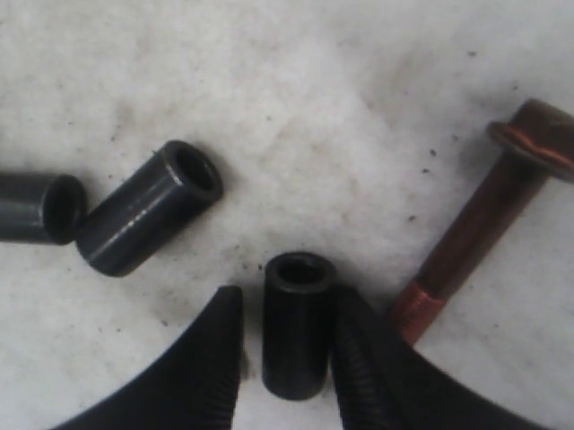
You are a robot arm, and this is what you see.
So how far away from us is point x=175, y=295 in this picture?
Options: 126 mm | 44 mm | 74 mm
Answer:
126 mm
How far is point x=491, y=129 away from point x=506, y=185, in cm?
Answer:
1.3 cm.
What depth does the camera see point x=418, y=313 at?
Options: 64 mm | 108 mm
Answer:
108 mm
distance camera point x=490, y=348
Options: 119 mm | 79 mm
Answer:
119 mm
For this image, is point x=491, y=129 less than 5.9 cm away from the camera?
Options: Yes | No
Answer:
No
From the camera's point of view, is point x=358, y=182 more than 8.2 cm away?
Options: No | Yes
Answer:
Yes
